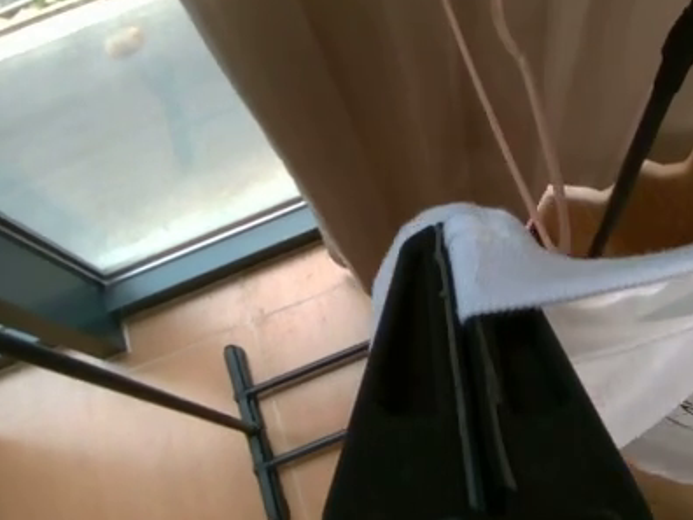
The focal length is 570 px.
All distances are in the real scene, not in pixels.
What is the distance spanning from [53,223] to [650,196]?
1315 mm

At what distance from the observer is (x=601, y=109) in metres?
1.001

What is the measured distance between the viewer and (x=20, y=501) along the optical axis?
4.428 feet

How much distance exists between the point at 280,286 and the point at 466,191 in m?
0.525

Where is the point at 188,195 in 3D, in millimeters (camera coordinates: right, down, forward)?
(-342, -142, 1299)

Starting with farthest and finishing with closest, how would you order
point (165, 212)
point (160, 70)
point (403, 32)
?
point (165, 212) > point (160, 70) > point (403, 32)

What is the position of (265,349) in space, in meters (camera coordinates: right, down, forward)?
(-0.188, 0.208, 1.371)

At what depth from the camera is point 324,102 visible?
2.631 feet

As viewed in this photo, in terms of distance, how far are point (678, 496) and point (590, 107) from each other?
30.24 inches

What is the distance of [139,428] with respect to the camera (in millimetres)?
1358

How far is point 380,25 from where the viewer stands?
2.305 feet

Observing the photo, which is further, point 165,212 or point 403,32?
point 165,212

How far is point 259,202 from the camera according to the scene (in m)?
1.396

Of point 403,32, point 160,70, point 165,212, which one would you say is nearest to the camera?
point 403,32

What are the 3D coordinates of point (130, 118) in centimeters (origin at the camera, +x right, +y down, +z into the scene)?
(-38.3, -25.4, 107.3)

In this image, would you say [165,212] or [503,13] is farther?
[165,212]

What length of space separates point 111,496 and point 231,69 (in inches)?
41.39

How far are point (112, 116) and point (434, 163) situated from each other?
22.49 inches

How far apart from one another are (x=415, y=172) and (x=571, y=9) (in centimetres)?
36.4

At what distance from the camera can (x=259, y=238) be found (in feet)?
4.681

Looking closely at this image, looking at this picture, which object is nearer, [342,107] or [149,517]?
[342,107]

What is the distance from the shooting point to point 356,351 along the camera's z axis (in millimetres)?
1312

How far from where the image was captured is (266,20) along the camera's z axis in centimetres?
64.0
